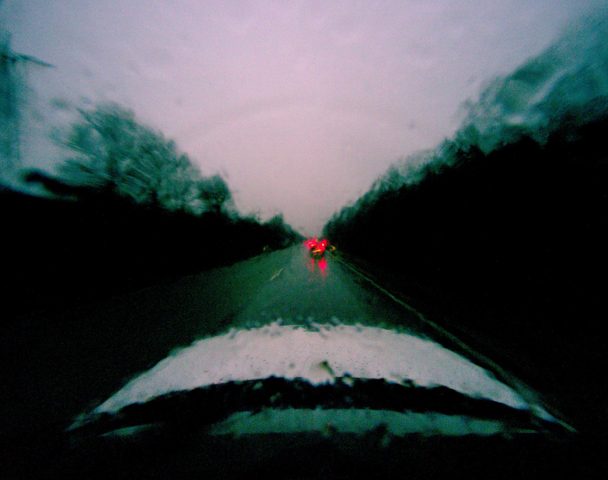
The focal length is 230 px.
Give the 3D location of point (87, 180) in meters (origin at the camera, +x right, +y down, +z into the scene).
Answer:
(-14.30, -3.72, 14.75)

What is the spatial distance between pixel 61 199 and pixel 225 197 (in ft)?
77.8

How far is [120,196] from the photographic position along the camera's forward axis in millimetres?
13616

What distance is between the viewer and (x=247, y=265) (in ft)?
47.7

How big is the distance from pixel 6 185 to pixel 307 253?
19.2 m

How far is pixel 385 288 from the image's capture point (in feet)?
24.5

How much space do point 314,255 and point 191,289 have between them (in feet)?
55.8

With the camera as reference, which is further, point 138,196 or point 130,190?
point 130,190

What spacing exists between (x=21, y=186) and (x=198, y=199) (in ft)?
48.8

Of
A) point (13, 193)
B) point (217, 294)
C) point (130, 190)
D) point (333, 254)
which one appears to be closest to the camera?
point (217, 294)

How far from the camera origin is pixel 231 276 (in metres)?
10.0

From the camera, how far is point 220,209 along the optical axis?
111 ft

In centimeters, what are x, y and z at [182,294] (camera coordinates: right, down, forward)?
(-374, 162, 675)

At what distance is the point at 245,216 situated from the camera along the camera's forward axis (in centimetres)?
4086

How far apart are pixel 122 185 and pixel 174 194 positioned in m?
6.98

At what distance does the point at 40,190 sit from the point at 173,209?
8870mm

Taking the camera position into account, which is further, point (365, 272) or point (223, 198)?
point (223, 198)

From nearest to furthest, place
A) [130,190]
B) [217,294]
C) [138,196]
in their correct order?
[217,294] < [138,196] < [130,190]

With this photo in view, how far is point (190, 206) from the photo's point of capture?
2516cm

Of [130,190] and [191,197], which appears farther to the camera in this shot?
[191,197]

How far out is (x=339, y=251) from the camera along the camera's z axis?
30.7 meters

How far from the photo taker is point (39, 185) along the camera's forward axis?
35.5 feet

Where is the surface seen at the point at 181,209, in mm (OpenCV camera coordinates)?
(-11087, -2510, 19963)
